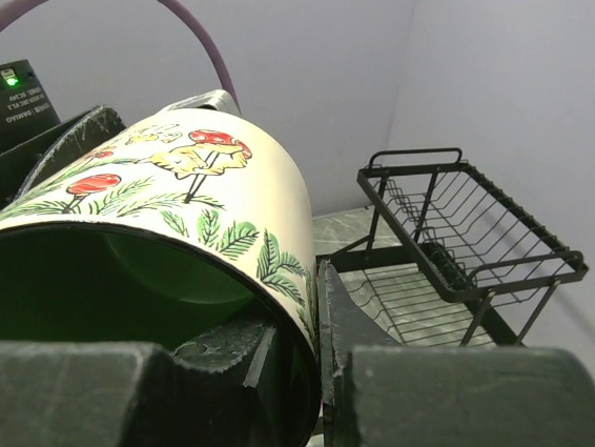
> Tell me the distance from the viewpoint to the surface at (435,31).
29.6 in
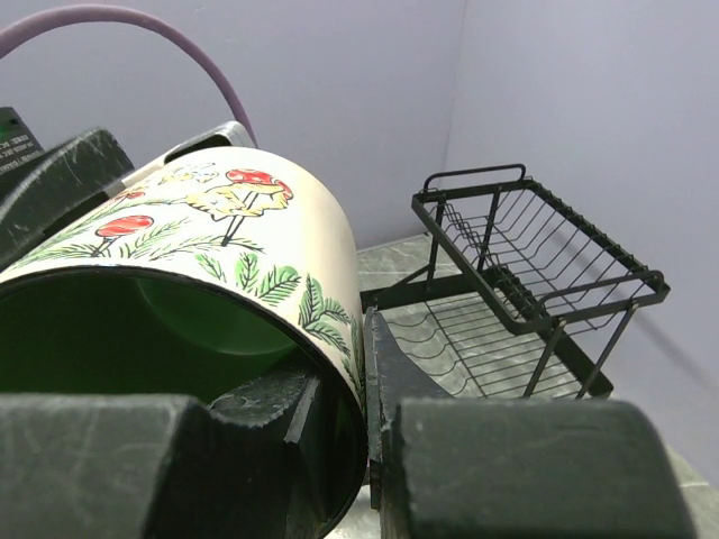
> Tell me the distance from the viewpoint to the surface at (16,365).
4.6 in
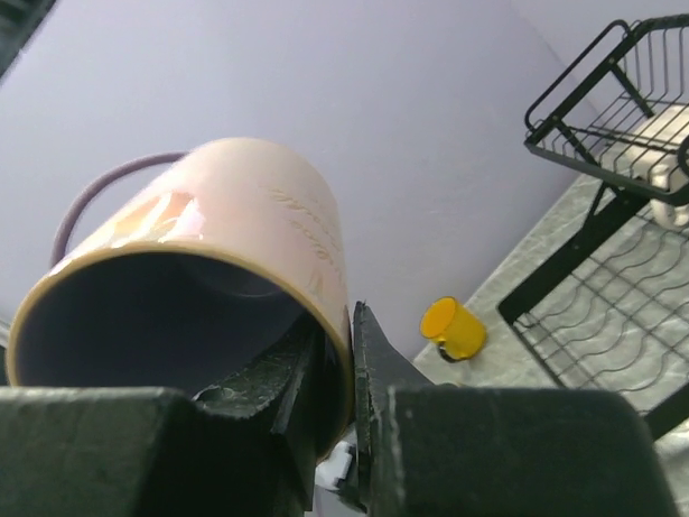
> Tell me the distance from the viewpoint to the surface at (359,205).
33.4 in
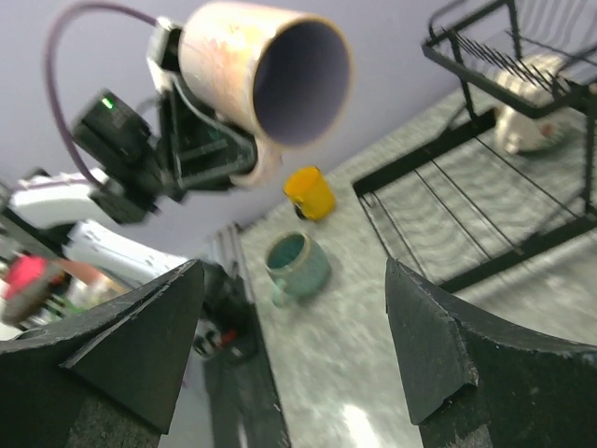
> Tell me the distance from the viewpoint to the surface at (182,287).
4.9 in
